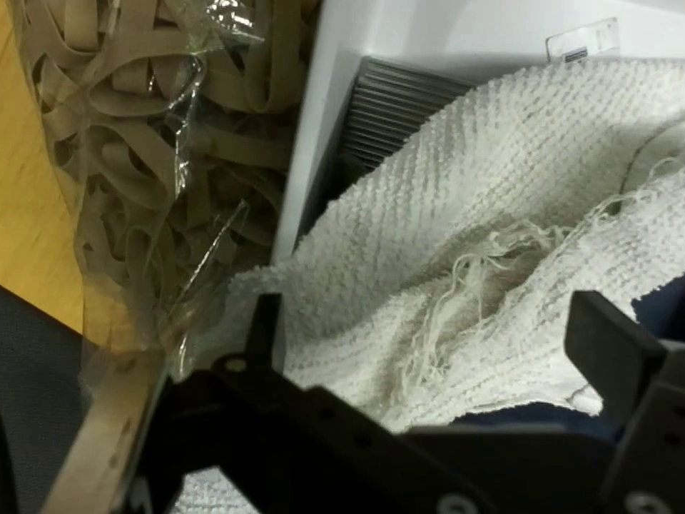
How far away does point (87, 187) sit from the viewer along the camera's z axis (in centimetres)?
24.6

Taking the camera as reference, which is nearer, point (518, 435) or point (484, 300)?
point (518, 435)

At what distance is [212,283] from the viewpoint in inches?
9.55

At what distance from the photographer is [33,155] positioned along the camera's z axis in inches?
13.42

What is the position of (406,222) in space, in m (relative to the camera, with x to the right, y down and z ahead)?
(0.023, -0.013, 0.193)

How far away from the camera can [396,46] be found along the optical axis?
0.269 meters

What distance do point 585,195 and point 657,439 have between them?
0.505ft

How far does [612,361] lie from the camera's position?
5.16 inches

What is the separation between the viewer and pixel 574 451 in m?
0.086

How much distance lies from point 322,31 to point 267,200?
11.9cm

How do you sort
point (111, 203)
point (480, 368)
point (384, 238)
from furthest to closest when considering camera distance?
point (111, 203), point (480, 368), point (384, 238)

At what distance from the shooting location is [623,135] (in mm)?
218

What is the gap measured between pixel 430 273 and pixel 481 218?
0.100 ft

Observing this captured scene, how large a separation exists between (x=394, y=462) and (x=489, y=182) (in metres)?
0.153

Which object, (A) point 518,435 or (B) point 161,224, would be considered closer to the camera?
(A) point 518,435

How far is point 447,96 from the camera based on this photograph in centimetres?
27.0

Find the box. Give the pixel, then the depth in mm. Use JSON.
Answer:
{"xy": [477, 33], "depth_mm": 260}

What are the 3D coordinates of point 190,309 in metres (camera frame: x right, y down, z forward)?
(-0.069, 0.024, 0.237)
